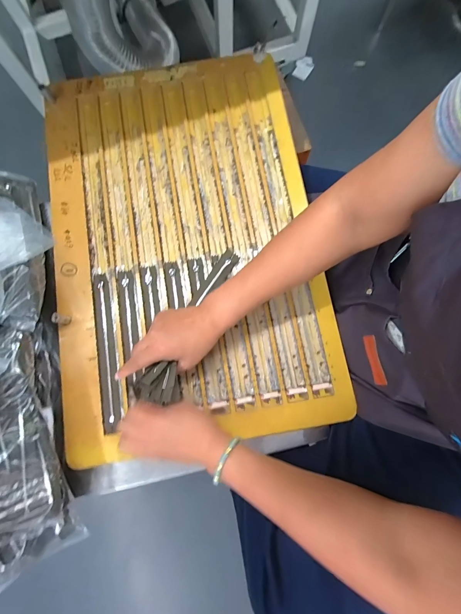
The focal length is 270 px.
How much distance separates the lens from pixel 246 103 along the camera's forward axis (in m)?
0.52

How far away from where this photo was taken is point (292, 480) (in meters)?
0.32

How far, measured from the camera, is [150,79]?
533 millimetres

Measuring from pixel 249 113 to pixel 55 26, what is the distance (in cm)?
133.3

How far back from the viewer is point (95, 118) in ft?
1.72

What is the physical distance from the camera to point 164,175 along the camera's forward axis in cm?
50.3

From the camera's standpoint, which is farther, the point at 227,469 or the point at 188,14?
the point at 188,14

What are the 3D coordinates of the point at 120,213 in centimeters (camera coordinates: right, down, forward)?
(-19.8, -16.7, 49.1)

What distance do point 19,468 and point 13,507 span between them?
43 millimetres

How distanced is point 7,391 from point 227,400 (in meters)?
0.30

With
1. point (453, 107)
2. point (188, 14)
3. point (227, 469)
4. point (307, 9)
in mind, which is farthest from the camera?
point (188, 14)

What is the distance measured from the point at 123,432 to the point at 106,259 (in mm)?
283

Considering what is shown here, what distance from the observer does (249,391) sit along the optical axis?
0.43 m

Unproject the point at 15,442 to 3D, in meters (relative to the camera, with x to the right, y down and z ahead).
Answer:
(-0.279, 0.177, 0.355)

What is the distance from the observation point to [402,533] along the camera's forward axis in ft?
0.80

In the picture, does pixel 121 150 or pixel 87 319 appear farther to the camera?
pixel 121 150

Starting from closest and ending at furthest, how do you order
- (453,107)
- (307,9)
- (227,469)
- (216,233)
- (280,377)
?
(453,107) < (227,469) < (280,377) < (216,233) < (307,9)

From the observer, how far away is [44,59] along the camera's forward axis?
1188mm

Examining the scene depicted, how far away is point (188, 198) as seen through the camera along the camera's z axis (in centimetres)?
49.5

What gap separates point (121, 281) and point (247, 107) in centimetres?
40.5

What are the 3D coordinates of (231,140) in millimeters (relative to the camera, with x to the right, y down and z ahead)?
(2, -313, 512)

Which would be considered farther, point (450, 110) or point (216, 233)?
point (216, 233)

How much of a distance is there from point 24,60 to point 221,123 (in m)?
1.23
